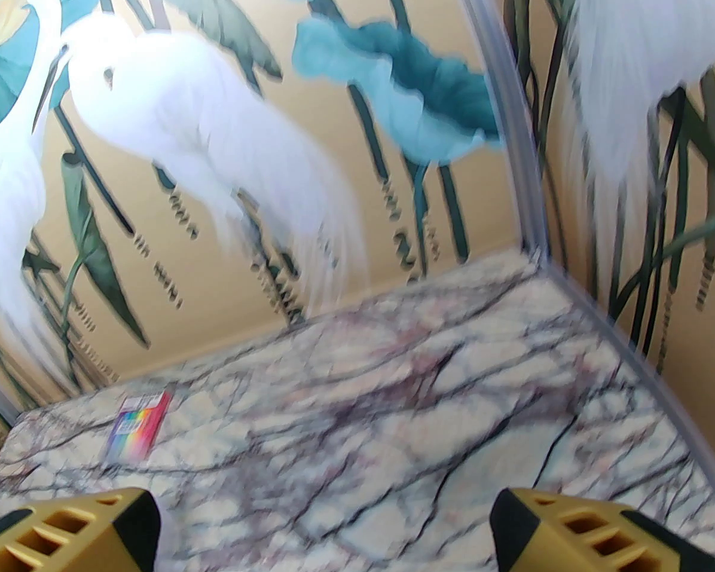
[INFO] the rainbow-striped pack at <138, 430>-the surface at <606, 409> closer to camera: the surface at <606, 409>
